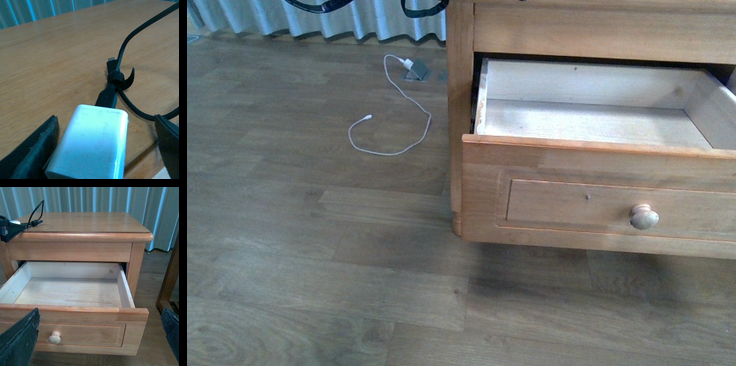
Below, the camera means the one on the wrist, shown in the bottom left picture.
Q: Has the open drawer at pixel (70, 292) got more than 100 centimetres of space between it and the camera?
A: No
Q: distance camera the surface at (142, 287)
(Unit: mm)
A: 1037 millimetres
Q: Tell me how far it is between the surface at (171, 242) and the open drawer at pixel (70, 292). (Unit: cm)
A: 141.3 centimetres
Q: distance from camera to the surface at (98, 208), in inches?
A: 55.9 inches
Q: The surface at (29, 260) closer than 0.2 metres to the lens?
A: No
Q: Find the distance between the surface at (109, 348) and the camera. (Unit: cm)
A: 34.1 centimetres
